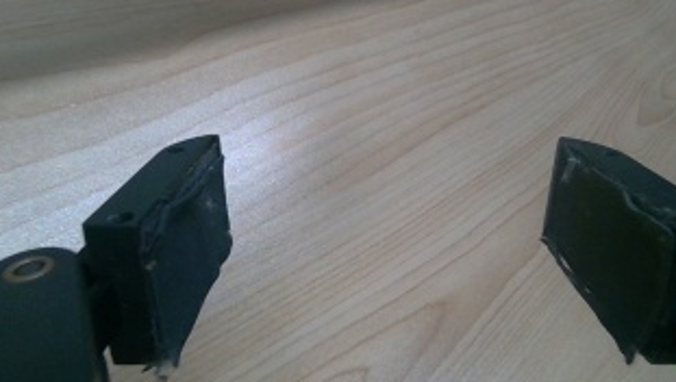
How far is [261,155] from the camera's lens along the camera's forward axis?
162 millimetres

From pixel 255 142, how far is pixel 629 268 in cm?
11.8

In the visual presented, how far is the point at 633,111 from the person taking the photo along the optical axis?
0.294 m

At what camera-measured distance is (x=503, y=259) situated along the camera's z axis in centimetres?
19.2

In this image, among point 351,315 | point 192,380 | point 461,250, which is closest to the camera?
point 192,380

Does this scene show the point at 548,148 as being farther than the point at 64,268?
Yes

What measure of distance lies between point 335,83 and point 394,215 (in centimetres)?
5.9

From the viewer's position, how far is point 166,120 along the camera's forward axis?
0.152 metres

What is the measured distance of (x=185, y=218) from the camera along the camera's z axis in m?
0.084

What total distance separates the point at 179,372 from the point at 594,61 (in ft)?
0.987

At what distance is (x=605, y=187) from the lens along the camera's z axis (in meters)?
0.085

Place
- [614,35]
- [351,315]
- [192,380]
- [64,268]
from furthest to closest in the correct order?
[614,35] > [351,315] > [192,380] > [64,268]

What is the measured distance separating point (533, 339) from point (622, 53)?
0.244 meters

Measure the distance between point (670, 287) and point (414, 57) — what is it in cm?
16.6

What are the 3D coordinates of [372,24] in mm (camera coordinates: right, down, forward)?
(16, -76, 214)

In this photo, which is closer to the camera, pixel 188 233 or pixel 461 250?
pixel 188 233

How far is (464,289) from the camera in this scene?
177 millimetres

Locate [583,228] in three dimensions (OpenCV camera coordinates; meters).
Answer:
(0.049, 0.008, 0.093)

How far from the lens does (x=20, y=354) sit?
0.178ft

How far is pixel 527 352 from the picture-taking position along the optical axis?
0.178 metres

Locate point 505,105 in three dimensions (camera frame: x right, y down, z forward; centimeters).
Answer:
(8.5, -4.4, 23.4)

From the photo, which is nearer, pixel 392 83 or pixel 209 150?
pixel 209 150
